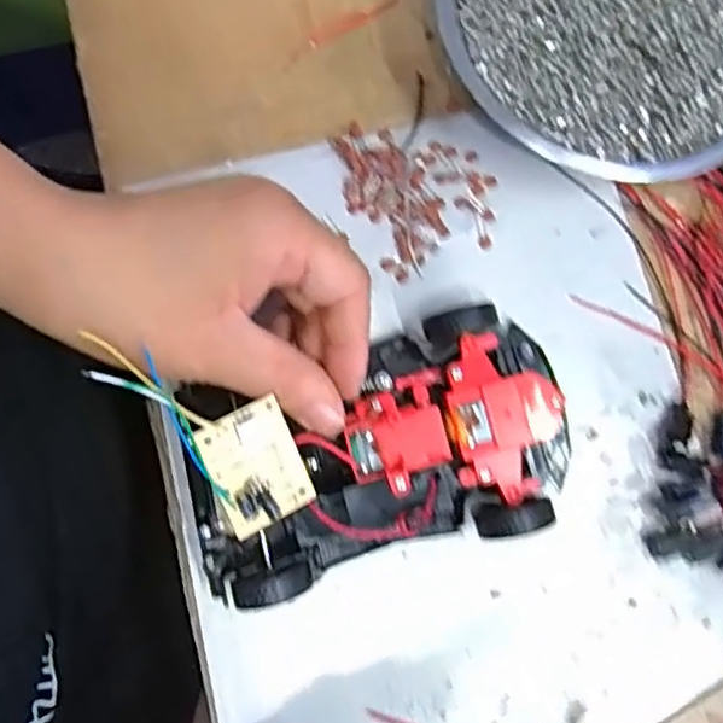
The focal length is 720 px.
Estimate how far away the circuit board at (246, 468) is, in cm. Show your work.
Endpoints: (227, 414), (275, 523)
Actual size ≈ 3.9 cm
Size in the image = √((275 − 227)² + (523 − 414)²) = 119 px
Depth = focal length × actual size ÷ size in the image = 720 × 3.9 ÷ 119 = 23.6 cm
